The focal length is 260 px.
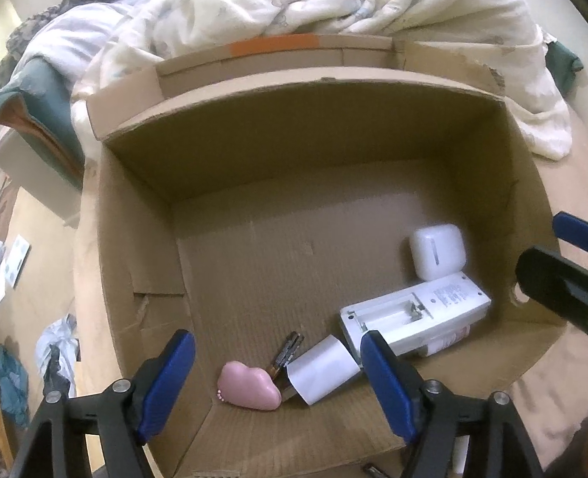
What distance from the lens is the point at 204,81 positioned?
0.786 feet

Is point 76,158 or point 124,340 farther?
point 76,158

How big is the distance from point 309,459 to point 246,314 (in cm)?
11.9

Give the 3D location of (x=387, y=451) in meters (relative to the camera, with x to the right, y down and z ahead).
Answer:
(0.046, 0.096, 0.086)

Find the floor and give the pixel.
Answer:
(26, 271)

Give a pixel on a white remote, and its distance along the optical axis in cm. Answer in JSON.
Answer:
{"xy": [412, 317], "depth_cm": 16.8}

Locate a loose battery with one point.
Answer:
(380, 476)

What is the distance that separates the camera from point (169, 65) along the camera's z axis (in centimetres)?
22.0

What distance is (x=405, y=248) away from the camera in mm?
210

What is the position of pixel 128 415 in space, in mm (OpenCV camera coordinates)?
(-49, 52, 53)

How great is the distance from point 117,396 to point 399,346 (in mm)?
163

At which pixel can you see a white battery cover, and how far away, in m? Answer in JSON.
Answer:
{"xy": [321, 372], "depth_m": 0.149}

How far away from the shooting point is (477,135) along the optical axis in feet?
0.59

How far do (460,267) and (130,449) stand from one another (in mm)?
241

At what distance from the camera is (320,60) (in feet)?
0.84

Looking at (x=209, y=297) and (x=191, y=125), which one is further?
(x=209, y=297)

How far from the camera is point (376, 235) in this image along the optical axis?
0.692 feet

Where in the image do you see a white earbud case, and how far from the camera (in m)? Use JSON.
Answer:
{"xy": [436, 251], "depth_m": 0.190}

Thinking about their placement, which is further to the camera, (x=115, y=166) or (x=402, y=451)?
(x=402, y=451)

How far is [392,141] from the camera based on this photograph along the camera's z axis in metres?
0.19

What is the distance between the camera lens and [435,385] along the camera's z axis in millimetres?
67

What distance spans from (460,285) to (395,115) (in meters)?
0.14

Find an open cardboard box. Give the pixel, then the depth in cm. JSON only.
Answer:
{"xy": [315, 113], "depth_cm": 14.3}
